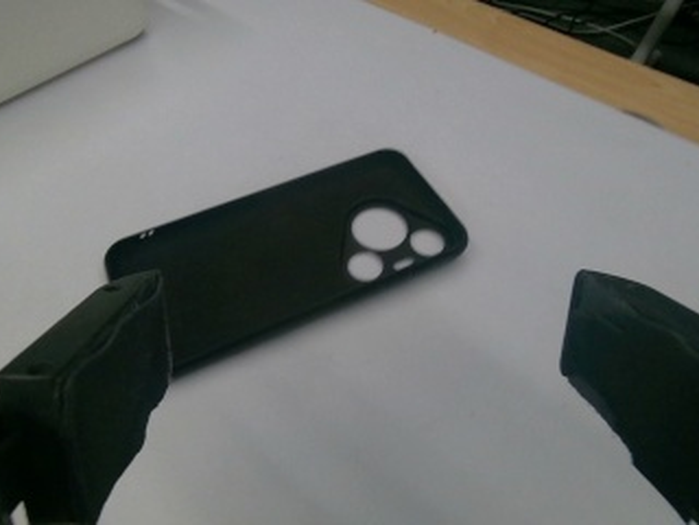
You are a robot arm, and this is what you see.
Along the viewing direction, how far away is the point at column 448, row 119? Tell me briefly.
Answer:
Estimated at 30.3 cm.
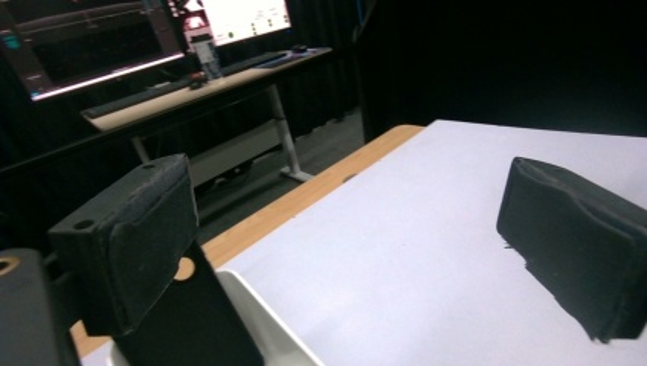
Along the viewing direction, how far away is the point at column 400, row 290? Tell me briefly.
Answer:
Estimated at 33.3 cm.
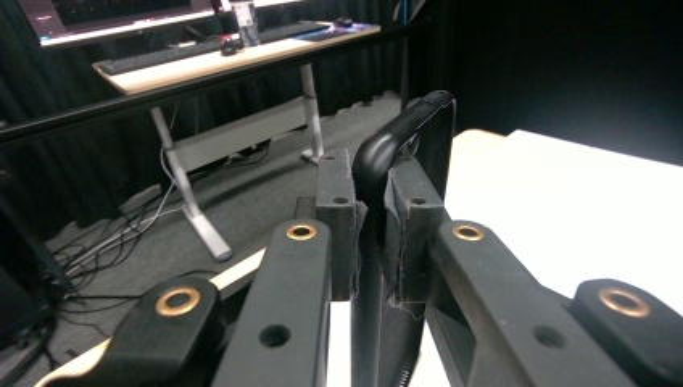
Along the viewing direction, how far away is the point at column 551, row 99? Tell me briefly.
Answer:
Estimated at 124.4 cm.
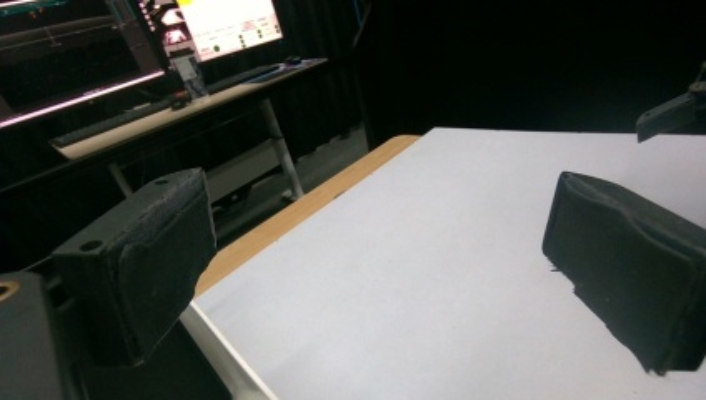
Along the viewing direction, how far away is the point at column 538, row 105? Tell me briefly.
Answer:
Estimated at 119.3 cm.
